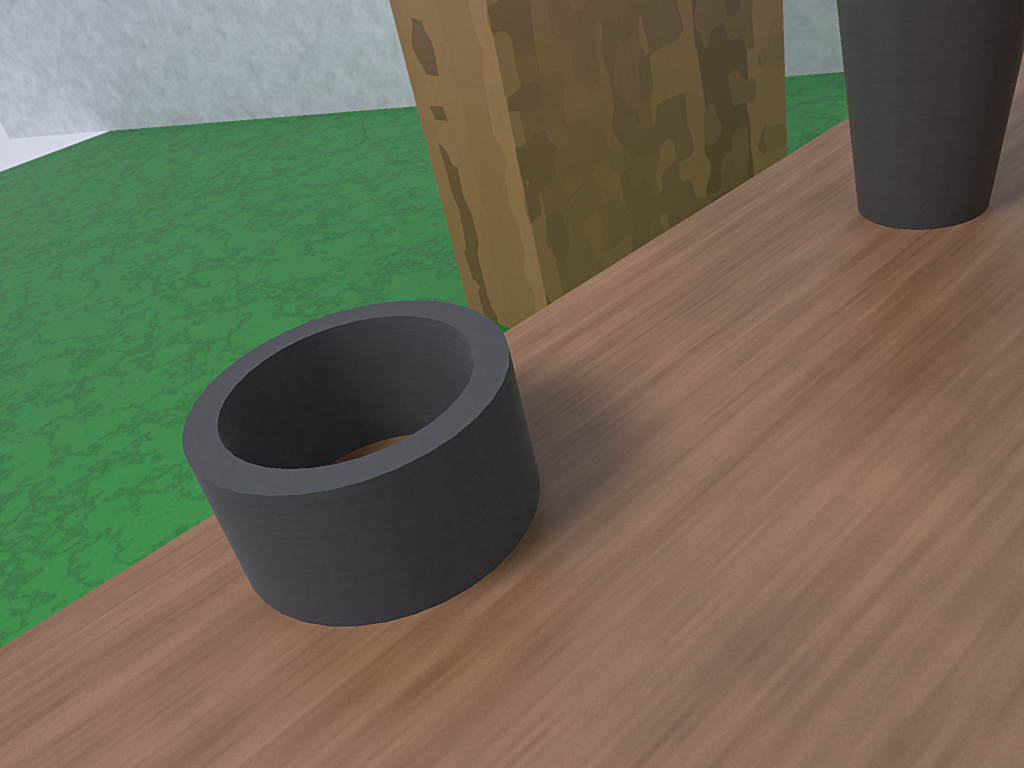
Question: Please check if the roll of tape's width goes beyond 20 cm.
Answer: Nope.

Question: How far does the roll of tape lie from the point of view of this shot (centimetres)? Tell me briefly.
Answer: That's 21.9 cm.

